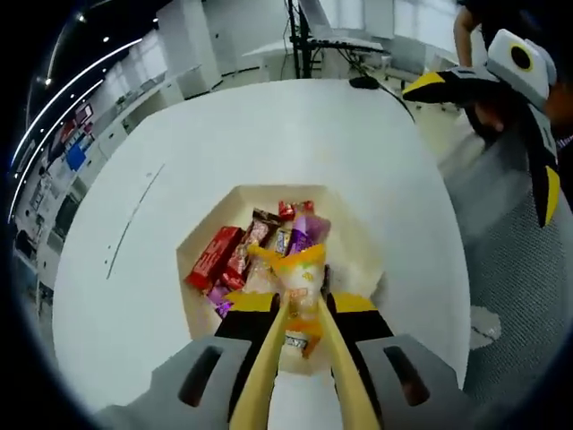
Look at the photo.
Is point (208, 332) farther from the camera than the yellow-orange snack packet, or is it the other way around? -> Point (208, 332)
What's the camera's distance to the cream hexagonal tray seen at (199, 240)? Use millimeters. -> About 206 mm
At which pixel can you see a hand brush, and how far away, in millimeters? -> There isn't a hand brush in this view.
